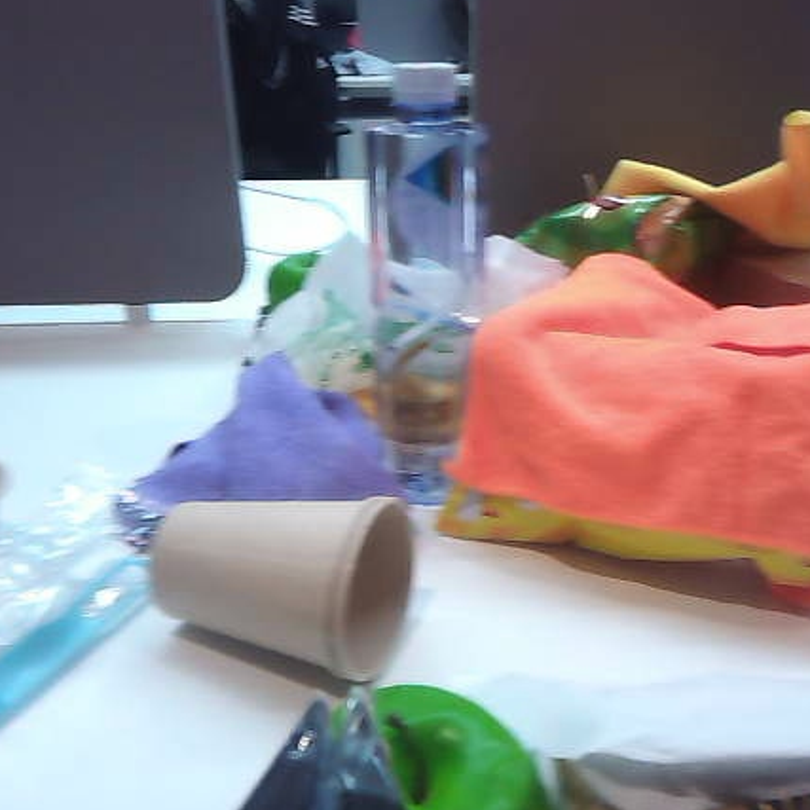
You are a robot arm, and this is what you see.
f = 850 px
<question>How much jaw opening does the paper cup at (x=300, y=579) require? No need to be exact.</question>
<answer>around 2 inches</answer>
